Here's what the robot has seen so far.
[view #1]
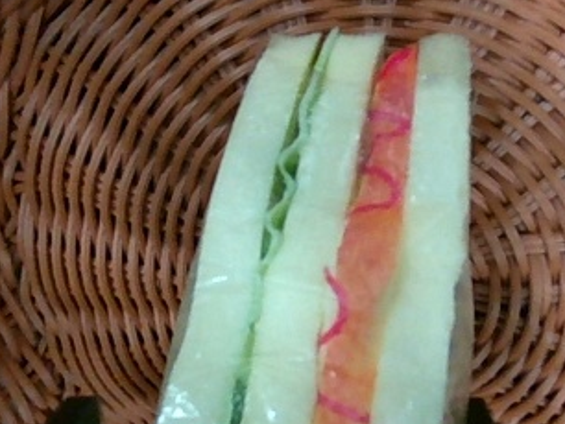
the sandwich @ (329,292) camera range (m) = 0.130
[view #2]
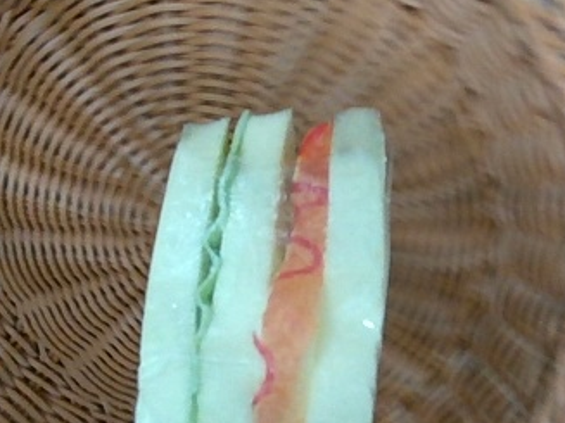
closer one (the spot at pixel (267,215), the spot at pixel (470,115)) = spot at pixel (267,215)
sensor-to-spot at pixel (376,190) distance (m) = 0.148
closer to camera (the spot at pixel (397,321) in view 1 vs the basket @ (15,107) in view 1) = spot at pixel (397,321) in view 1
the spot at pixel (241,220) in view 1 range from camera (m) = 0.141
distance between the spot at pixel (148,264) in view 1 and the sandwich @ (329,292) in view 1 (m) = 0.088
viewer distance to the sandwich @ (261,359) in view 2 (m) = 0.127
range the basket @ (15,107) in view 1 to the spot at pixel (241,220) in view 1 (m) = 0.095
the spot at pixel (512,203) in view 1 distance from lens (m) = 0.180
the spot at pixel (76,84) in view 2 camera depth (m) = 0.267
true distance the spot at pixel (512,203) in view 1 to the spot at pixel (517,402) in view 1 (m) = 0.059
